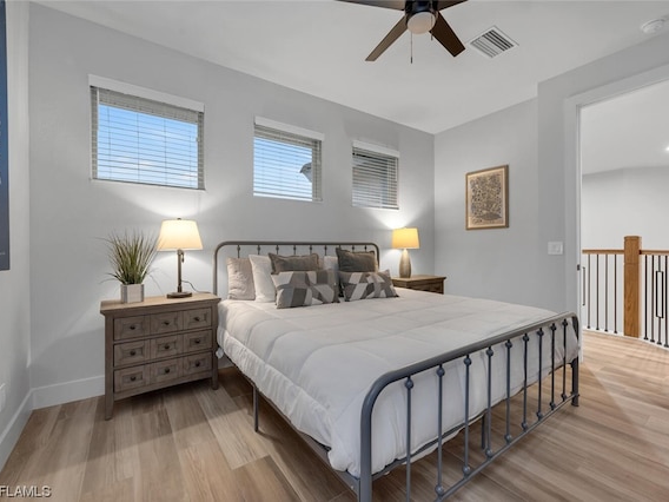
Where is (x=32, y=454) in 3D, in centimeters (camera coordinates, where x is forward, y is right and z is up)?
(187, -170, -115)

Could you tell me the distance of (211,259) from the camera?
3.07 metres

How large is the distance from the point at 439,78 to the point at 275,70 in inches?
66.9

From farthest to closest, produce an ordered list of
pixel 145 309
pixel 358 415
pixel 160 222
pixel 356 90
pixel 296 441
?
pixel 356 90, pixel 160 222, pixel 145 309, pixel 296 441, pixel 358 415

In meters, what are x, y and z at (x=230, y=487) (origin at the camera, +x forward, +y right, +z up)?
(1.57, -0.50, -1.16)

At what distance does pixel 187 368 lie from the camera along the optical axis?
253 centimetres

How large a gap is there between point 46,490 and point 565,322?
10.1ft

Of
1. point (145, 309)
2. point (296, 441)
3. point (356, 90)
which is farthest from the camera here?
point (356, 90)

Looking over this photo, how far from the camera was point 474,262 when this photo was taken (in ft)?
14.2

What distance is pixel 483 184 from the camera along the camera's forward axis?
4166 mm

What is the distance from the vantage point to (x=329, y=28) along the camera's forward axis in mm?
2564

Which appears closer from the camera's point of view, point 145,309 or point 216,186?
point 145,309

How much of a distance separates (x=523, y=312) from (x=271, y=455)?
184 cm

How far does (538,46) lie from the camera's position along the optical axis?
2.70 metres

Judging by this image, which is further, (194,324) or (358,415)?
(194,324)

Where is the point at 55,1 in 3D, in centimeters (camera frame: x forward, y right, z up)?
(240, -201, 181)

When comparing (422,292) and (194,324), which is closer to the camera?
(194,324)

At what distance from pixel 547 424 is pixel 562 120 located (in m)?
2.89

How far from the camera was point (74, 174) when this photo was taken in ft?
8.29

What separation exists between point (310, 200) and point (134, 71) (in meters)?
1.93

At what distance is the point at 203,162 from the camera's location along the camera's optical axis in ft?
10.0

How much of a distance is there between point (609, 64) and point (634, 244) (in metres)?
2.52

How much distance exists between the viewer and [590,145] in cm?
501
